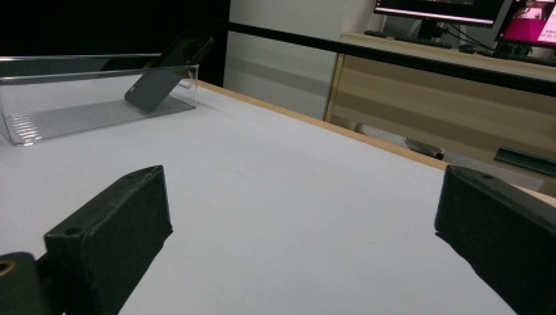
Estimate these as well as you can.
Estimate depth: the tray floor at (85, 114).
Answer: 13.9 inches
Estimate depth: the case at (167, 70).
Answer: 16.5 inches
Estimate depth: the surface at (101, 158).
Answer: 12.2 inches
